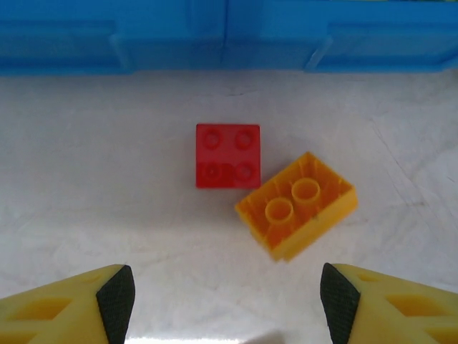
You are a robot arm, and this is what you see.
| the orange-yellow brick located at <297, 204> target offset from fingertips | Right by 33 mm, up by 1 mm and forward by 44 mm. |
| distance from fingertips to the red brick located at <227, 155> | 63 mm. |
